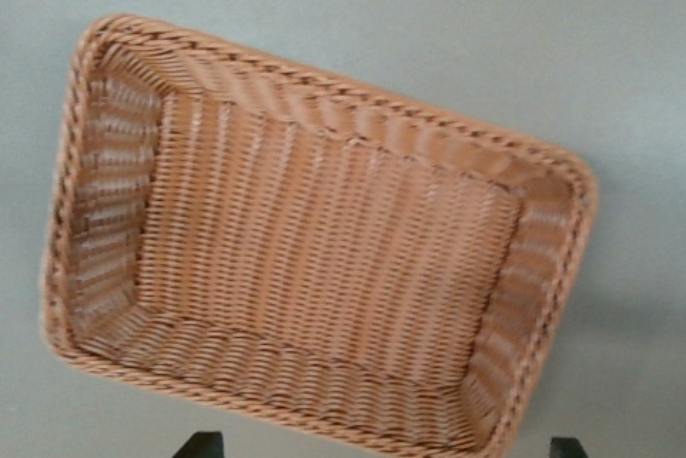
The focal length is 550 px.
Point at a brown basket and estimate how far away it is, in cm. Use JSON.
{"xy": [293, 244], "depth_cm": 42.6}
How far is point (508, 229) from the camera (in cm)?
42.4
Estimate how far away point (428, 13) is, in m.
0.391
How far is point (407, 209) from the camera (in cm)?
41.8
